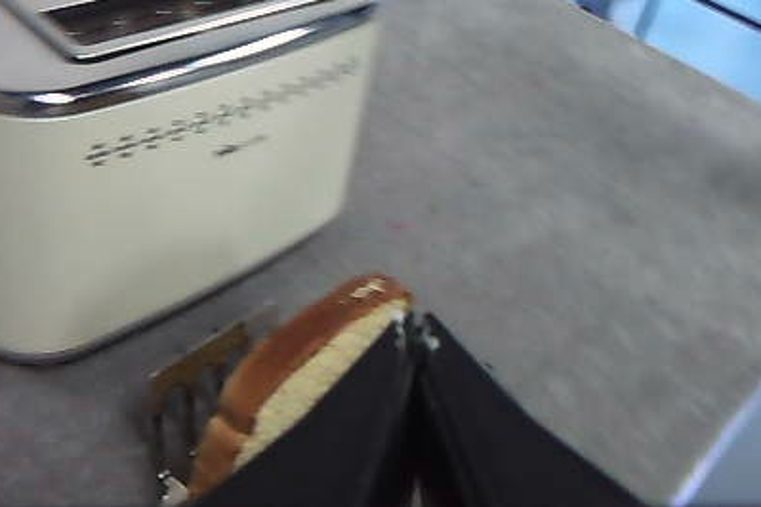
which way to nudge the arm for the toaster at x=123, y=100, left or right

left

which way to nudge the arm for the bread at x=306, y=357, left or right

left

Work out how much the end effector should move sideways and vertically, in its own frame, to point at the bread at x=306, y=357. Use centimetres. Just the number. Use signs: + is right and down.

-4.3, 11.5

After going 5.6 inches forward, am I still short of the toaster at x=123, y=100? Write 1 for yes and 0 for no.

1

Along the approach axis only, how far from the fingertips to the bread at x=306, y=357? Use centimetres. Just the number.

18.4

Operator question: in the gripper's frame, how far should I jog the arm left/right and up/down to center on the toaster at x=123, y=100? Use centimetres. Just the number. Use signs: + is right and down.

-12.9, 3.4

